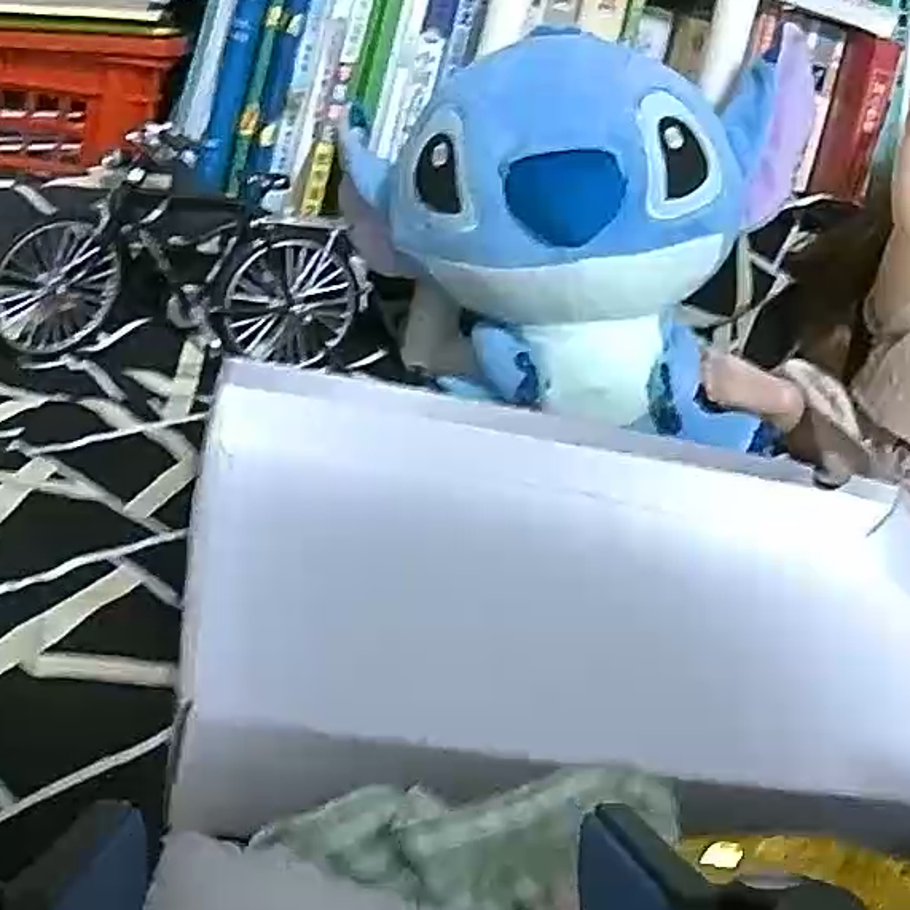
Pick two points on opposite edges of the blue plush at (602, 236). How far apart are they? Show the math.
Real size ≈ 15.0 cm
Endpoints: (384, 232), (734, 240)
Apparent size = √((734 − 384)² + (240 − 232)²) = 350 px
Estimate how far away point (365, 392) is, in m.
0.46
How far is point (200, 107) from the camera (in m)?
0.54
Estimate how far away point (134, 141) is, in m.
0.51
